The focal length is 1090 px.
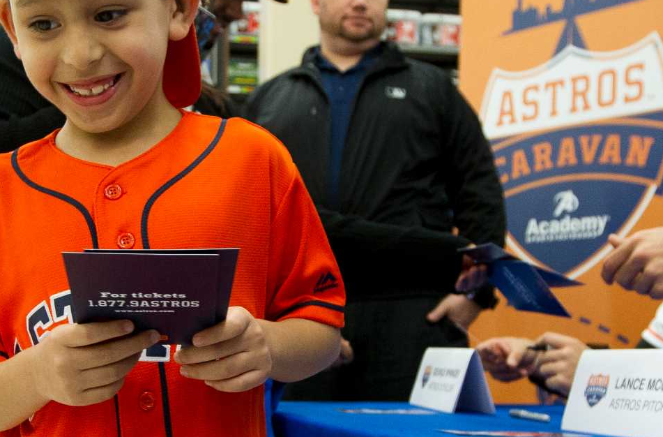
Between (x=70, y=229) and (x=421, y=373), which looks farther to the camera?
(x=421, y=373)

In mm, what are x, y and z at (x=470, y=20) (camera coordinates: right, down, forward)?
(573, -810, 4483)

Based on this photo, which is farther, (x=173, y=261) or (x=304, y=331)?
(x=304, y=331)

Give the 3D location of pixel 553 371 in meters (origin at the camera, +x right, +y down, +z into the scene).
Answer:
(0.38, 0.27, 1.86)

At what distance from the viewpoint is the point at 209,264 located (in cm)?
69

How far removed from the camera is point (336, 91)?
8.97 ft

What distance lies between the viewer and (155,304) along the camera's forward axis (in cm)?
72

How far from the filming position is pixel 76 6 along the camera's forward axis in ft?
2.88

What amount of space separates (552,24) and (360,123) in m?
1.74

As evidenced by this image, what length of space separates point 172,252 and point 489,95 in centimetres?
380

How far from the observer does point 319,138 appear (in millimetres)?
2646

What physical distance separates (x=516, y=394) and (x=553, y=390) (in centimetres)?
199

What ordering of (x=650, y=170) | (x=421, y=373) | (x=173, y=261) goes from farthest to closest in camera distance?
1. (x=650, y=170)
2. (x=421, y=373)
3. (x=173, y=261)

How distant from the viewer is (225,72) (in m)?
4.37

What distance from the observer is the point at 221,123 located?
98 cm

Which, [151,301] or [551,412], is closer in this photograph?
[151,301]

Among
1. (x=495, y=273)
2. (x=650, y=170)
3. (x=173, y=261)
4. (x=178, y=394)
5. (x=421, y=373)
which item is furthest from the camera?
(x=650, y=170)

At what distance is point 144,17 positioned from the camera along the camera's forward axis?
894 mm

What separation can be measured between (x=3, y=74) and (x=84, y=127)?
1.30 feet

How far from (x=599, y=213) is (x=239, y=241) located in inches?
122

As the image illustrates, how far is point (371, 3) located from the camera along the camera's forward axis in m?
2.75

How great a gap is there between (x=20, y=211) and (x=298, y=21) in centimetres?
324

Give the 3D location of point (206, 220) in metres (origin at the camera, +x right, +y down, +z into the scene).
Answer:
(-0.10, 0.00, 0.91)
